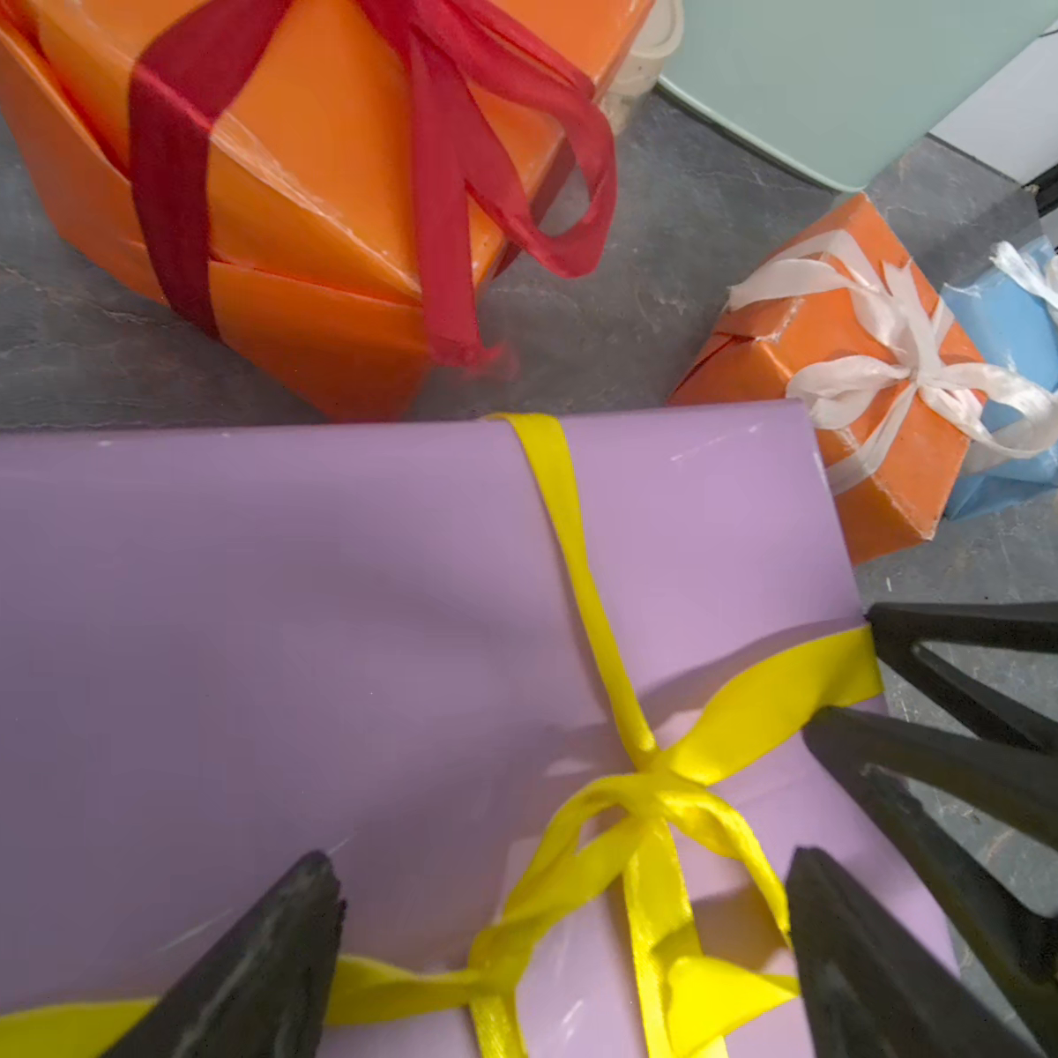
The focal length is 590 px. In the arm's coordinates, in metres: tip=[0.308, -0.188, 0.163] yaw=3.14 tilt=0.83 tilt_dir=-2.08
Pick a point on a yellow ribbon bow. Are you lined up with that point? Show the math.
Yellow ribbon bow: at (642, 795)
Going straight down, the gripper lands at: (505, 838)
Offset right in the image: about 0.026 m
Offset up in the image: about 0.007 m
Image right, in the arm's axes = (cos(yaw), sin(yaw)) = (cos(3.14), sin(3.14)) = (-1.000, 0.002)
Image up, in the arm's axes = (-sin(yaw), cos(yaw)) = (-0.002, -1.000)
Move = offset right * image right + offset up * image up = 0.026 * (-1.000, 0.002) + 0.007 * (-0.002, -1.000) = (-0.026, -0.007) m
New position = tip + move = (0.308, -0.188) + (-0.026, -0.007) = (0.282, -0.195) m
Length of the move = sqrt((-0.026)^2 + (-0.007)^2) = 0.027 m
Lined up (within 0.02 m)? 0.027 >= 0.02, so no
